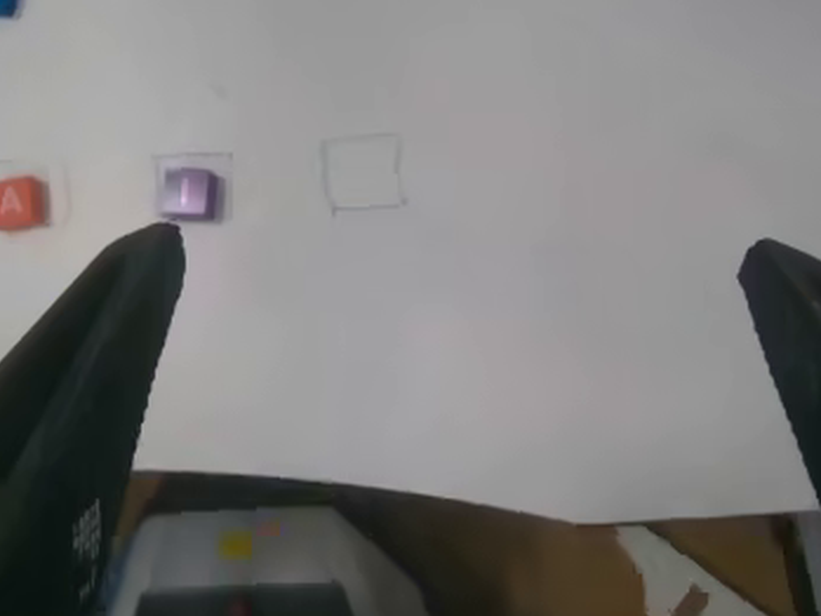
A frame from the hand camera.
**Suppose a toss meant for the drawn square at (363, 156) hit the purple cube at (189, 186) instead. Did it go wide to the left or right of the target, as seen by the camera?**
left

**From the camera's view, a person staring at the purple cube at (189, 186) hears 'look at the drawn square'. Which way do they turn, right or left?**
right

